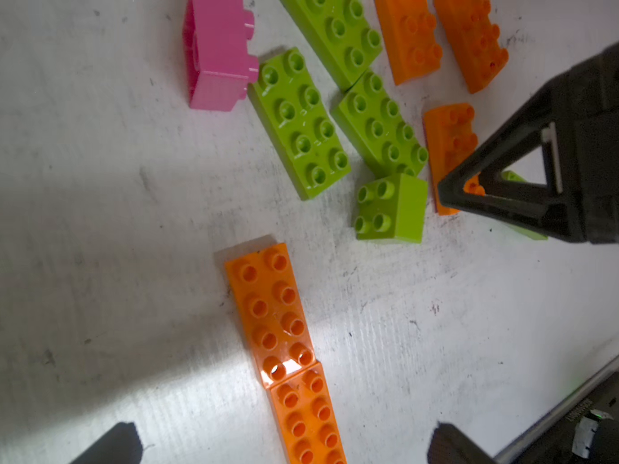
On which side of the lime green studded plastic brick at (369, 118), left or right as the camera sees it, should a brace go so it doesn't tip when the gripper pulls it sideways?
left
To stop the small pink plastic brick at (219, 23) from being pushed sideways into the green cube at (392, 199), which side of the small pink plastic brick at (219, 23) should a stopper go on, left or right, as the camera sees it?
right
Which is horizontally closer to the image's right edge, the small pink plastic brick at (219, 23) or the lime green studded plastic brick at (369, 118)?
the lime green studded plastic brick
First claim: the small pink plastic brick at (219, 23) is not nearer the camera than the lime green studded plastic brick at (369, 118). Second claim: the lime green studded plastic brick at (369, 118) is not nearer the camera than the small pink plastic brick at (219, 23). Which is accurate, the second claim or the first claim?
the second claim
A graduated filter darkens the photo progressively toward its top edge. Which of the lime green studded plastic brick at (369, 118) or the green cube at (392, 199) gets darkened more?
the lime green studded plastic brick
